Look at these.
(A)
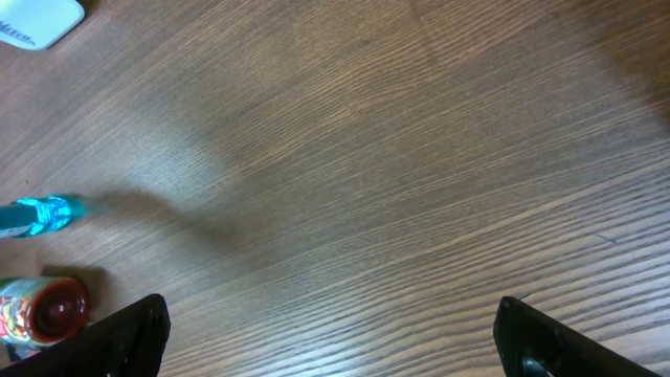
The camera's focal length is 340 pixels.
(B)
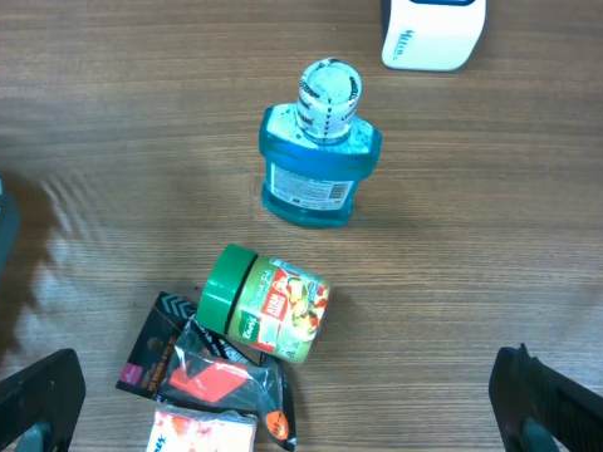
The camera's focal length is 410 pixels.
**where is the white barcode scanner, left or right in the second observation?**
right

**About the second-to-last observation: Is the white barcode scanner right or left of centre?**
left

